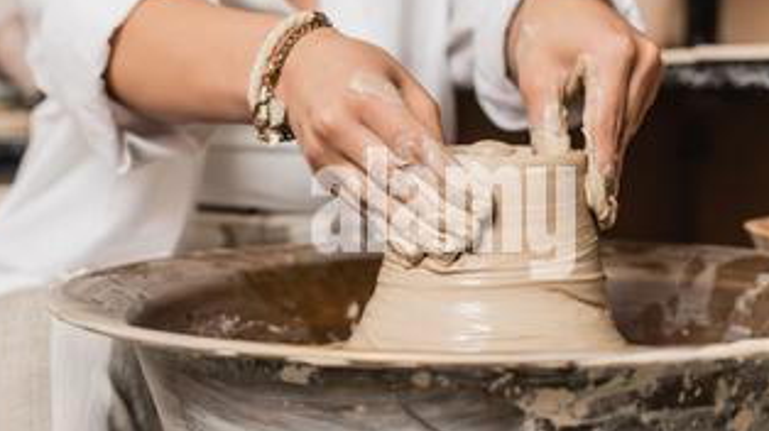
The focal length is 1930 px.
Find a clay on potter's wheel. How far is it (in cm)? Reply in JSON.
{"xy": [503, 270], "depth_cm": 106.8}
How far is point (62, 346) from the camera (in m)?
1.250
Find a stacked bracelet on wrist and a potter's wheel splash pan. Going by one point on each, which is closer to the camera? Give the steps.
Stacked bracelet on wrist: at (273, 72), depth: about 109.6 cm
Potter's wheel splash pan: at (493, 422), depth: about 92.1 cm
Comparison: 92.1 < 109.6
Answer: potter's wheel splash pan
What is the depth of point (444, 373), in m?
0.902
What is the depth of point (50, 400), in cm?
123.6
